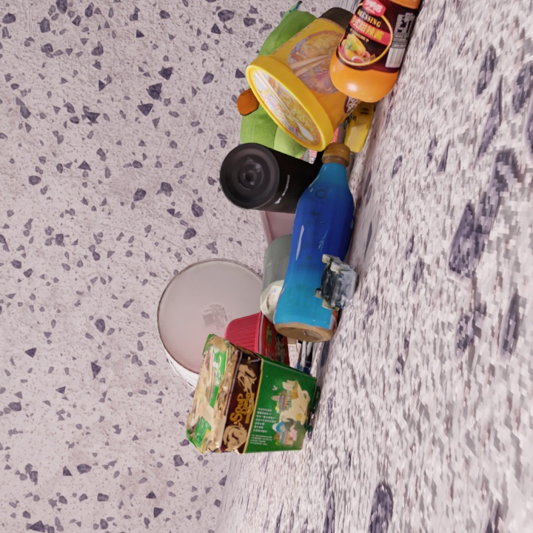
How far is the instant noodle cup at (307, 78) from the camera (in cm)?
73.3
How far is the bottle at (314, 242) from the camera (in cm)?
72.2
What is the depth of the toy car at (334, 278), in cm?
62.6
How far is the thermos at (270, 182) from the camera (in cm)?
79.7
